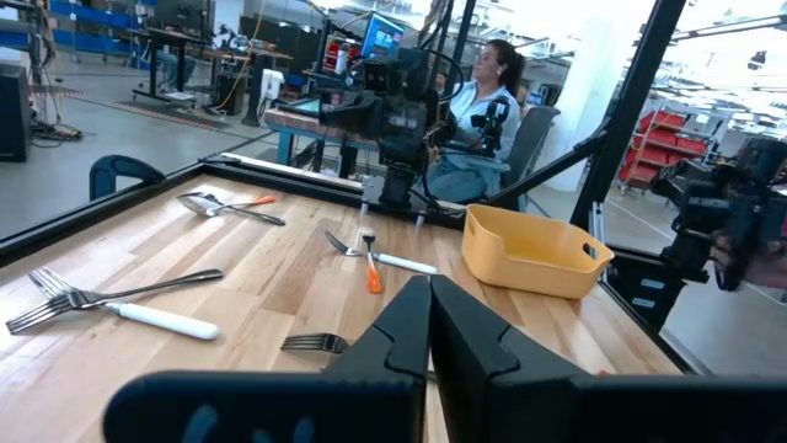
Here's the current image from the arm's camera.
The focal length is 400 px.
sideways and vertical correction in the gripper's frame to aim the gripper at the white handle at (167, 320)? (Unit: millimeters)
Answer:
211 millimeters left, then 142 millimeters down
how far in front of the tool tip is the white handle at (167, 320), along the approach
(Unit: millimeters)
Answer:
200 millimeters
